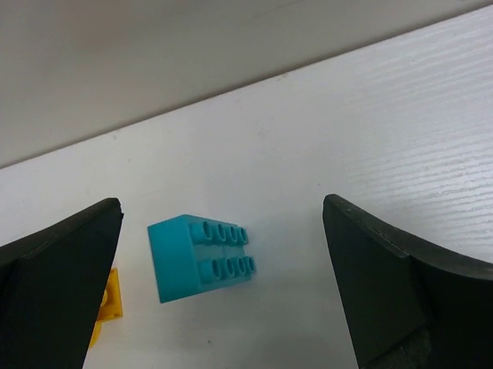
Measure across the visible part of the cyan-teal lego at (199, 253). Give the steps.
Physical span: about 2.9 cm
Opposite edges: (190, 215), (209, 290)
Span in the image = sqrt((209 - 190)^2 + (290 - 215)^2) = 77 px
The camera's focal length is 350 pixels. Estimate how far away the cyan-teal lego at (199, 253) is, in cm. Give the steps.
Depth = focal length * physical span / span in the image = 350 * 2.9 / 77 = 13.2 cm
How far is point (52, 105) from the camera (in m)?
0.22
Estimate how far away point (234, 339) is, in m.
0.19
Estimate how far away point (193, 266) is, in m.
0.13
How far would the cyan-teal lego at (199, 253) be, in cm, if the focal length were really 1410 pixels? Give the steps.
Depth = focal length * physical span / span in the image = 1410 * 2.9 / 77 = 53.1 cm
